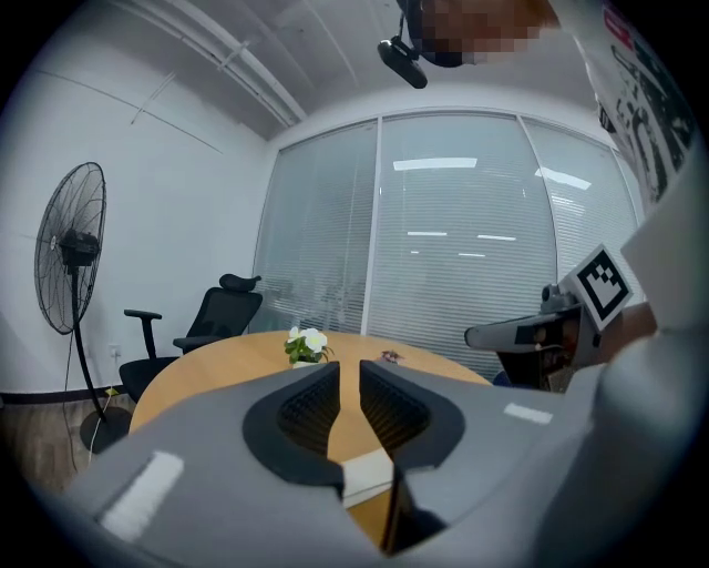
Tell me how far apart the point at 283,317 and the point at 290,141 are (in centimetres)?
174.4

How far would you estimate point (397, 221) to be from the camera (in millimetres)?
951

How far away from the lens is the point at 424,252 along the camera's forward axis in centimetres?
88.5

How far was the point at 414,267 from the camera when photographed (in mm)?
901

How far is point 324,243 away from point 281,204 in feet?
2.017

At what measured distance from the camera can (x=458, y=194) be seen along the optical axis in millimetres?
822

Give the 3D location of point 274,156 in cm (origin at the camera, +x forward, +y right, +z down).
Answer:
(143.6, -82.2, -132.9)

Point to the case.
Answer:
[372,476]

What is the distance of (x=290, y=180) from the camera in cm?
131.7

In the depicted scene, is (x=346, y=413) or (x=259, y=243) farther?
(x=259, y=243)

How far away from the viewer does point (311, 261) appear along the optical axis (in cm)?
116.5

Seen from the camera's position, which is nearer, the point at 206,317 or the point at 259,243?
the point at 206,317

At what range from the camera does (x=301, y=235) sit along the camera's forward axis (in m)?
1.215

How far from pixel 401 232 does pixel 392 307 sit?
1.456 feet

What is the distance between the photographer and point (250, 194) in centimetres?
141.9

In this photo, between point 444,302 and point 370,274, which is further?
point 370,274

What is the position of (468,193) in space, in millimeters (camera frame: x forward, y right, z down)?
(799, 683, -521)

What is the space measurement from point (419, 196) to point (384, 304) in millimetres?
683
